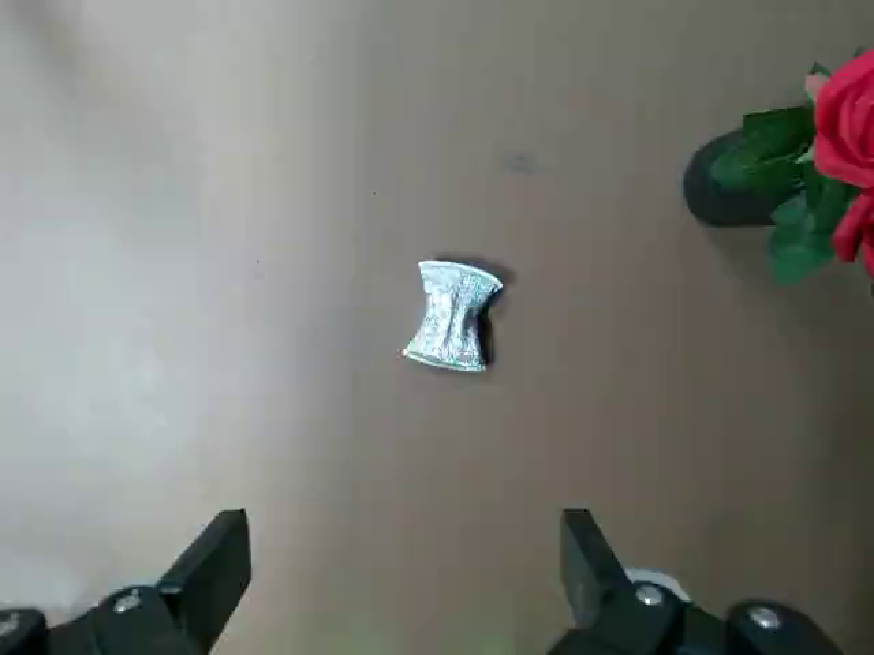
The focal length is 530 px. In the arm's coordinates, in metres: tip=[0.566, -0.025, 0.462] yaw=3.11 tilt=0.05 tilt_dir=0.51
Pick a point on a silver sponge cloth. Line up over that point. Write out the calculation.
Silver sponge cloth: at (451, 314)
Going straight down, the gripper lands at: (448, 323)
Gap right in the image: about 0.003 m
Gap up in the image: about 0.010 m
Image right, in the arm's axes = (cos(yaw), sin(yaw)) = (cos(3.11), sin(3.11)) = (-1.000, 0.032)
Image up, in the arm's axes = (-sin(yaw), cos(yaw)) = (-0.032, -1.000)
Move = gap right * image right + gap up * image up = 0.003 * (-1.000, 0.032) + 0.010 * (-0.032, -1.000) = (-0.003, -0.010) m
Goal = tip + move = (0.566, -0.025) + (-0.003, -0.010) = (0.563, -0.035) m
Distance to move = sqrt((-0.003)^2 + (-0.010)^2) = 0.010 m
Lined up before moving (within 0.02 m)? 0.010 < 0.02, so yes
